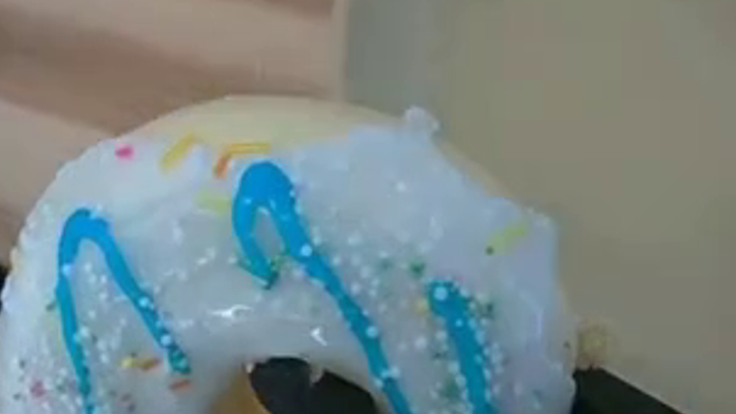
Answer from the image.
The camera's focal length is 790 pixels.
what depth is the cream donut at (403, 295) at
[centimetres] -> 8.5 centimeters
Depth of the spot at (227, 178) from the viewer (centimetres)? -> 8.8 centimeters
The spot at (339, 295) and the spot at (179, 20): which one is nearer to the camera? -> the spot at (339, 295)
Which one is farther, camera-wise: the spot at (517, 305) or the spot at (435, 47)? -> the spot at (435, 47)
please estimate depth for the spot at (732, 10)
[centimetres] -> 13.6 centimeters
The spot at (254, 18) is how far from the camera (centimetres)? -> 18.7 centimeters
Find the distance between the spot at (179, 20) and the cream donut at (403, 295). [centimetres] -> 13.3 centimeters
